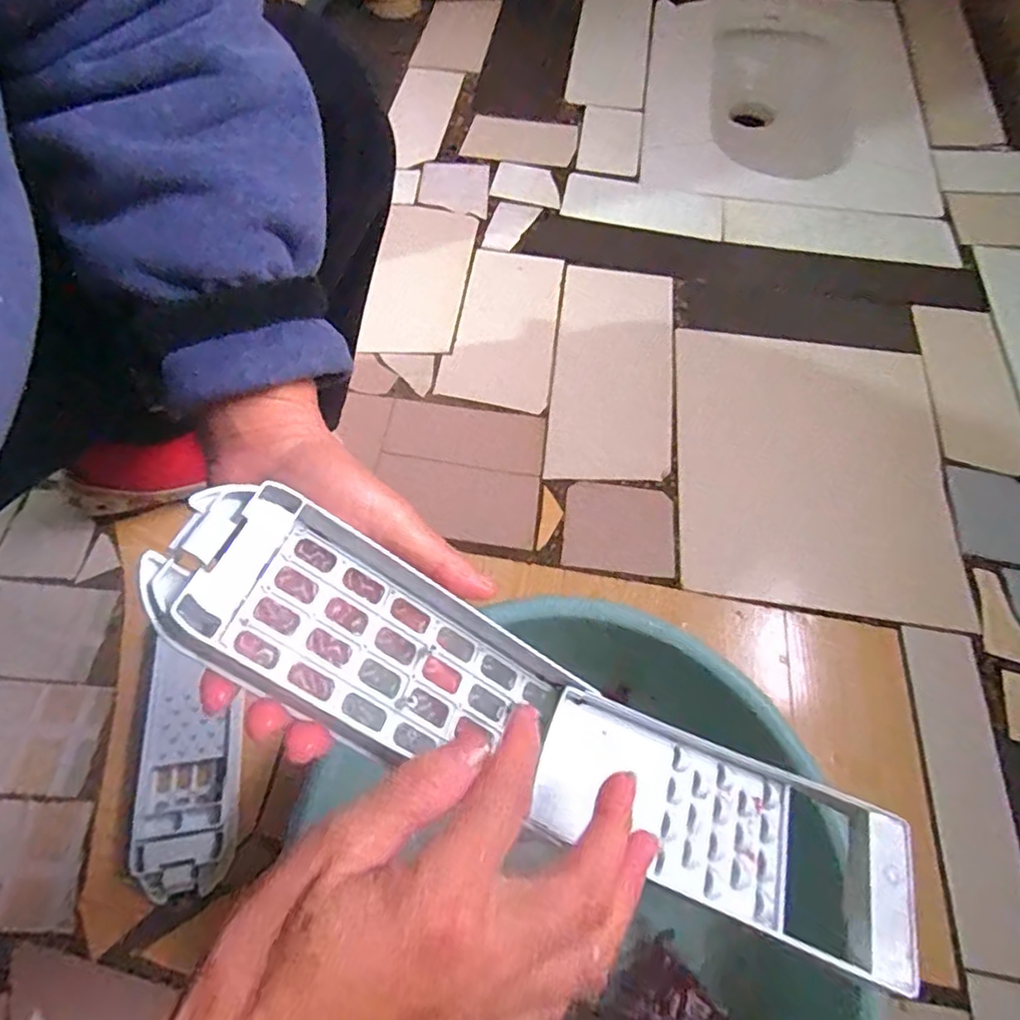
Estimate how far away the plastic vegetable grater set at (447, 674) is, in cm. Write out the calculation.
Edge pixels: (145, 550), (920, 969)
Physical size ~ 36.0 cm
Size in pixels = sqrt((920 - 145)**2 + (969 - 550)**2) = 881 px
Focal length ~ 630 px
Depth = focal length * physical size / size in pixels = 630 * 36.0 / 881 = 25.7 cm
